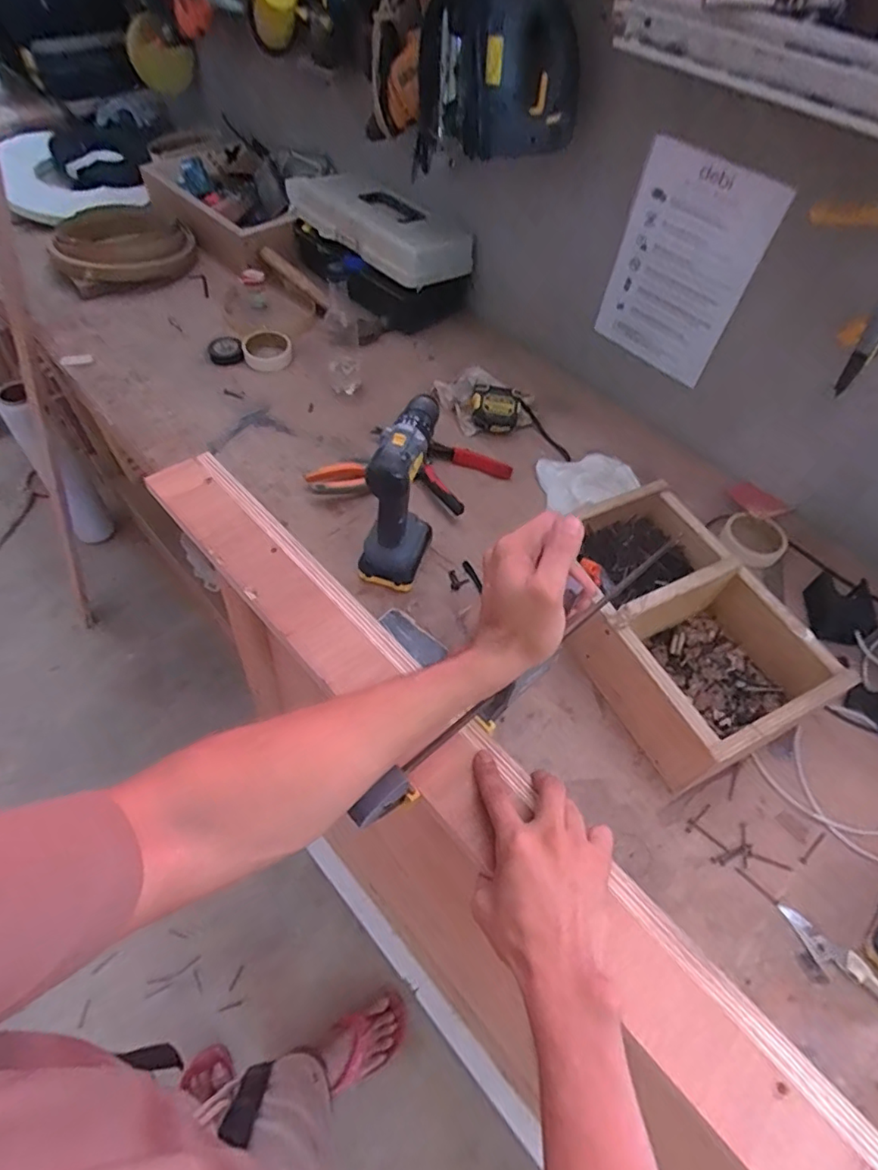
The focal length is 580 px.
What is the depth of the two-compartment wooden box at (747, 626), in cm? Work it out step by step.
Opposite edges: (594, 507), (769, 744)
Actual span ≈ 37.2 cm
Apparent span = √((769 − 594)² + (744 − 507)²) = 295 px
Distance = focal length × actual span ÷ apparent span = 580 × 37.2 ÷ 295 = 73.1 cm
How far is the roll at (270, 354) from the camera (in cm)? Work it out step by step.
Opposite edges: (242, 350), (293, 350)
Actual span ≈ 9.4 cm
Apparent span = 293 − 242 = 51 px
Distance = focal length × actual span ÷ apparent span = 580 × 9.4 ÷ 51 = 106.9 cm
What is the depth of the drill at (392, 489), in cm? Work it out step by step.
Opposite edges: (417, 396), (400, 592)
Actual span ≈ 25.6 cm
Apparent span = √((417 − 400)² + (592 − 396)²) = 197 px
Distance = focal length × actual span ÷ apparent span = 580 × 25.6 ÷ 197 = 75.4 cm
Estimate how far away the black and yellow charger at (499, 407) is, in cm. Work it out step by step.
Opposite edges: (469, 409), (522, 409)
Actual span ≈ 9.1 cm
Apparent span = 522 − 469 = 53 px
Distance = focal length × actual span ÷ apparent span = 580 × 9.1 ÷ 53 = 99.6 cm
